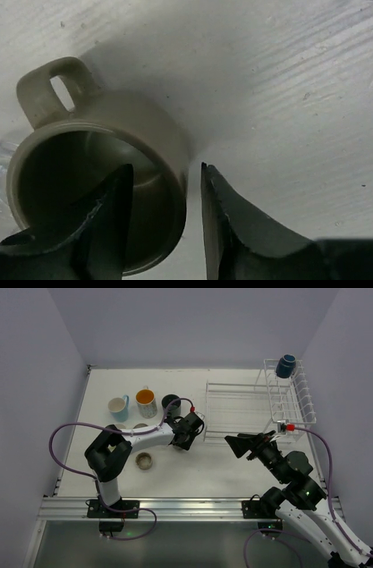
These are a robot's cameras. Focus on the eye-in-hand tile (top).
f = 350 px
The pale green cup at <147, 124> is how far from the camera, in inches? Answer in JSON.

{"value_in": 5.0}

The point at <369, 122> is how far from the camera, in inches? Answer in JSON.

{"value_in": 6.2}

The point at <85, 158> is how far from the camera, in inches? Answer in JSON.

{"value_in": 6.6}

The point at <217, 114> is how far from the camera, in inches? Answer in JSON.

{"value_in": 6.4}

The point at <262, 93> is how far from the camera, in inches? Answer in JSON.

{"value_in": 6.2}

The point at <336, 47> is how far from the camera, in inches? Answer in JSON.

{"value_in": 5.7}

